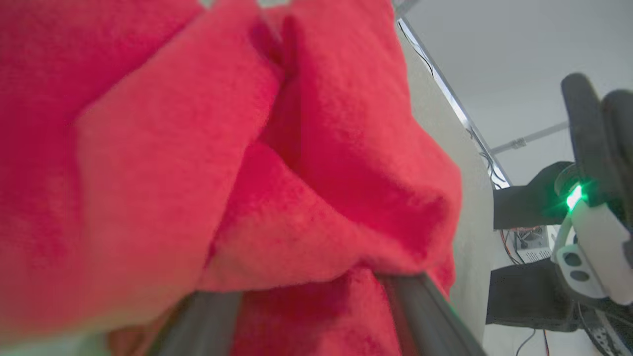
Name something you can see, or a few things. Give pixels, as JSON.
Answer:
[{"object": "red fabric", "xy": [148, 149]}]

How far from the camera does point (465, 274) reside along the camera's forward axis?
0.272 meters
